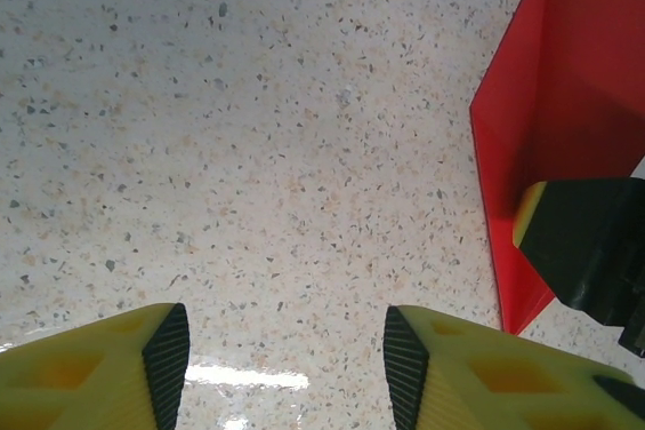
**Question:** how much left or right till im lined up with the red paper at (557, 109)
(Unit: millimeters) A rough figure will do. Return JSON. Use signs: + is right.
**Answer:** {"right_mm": 149}

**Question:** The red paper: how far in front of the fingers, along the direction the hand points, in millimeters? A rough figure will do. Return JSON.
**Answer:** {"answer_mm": 165}

